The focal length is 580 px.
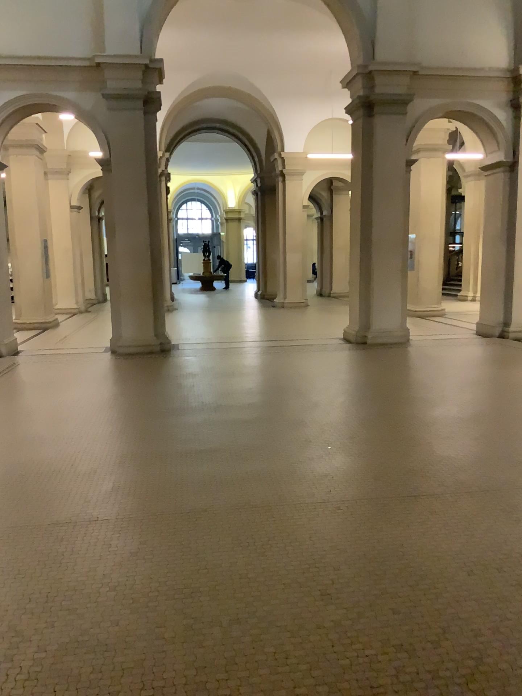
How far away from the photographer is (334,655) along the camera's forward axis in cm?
226

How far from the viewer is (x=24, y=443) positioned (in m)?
4.74

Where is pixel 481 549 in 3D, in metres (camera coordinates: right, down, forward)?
(1.16, 1.09, 3.02)

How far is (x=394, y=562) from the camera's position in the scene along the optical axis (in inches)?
115

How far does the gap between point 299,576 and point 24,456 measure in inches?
103

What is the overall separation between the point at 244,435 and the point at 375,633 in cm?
260

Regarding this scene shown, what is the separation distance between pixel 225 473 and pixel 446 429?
197cm

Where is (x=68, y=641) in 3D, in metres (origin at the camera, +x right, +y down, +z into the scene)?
(-0.78, 1.22, 2.34)

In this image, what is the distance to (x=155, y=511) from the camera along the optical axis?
354cm

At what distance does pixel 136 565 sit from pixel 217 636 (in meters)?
0.71

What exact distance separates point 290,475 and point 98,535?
4.64ft

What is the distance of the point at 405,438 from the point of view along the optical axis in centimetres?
474

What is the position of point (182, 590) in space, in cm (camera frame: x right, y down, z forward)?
(-36, 117, 269)

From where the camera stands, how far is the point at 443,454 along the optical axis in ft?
14.4

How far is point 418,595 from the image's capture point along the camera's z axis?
8.61ft

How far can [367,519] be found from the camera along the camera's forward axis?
3.40 metres

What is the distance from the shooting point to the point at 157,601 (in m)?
2.61
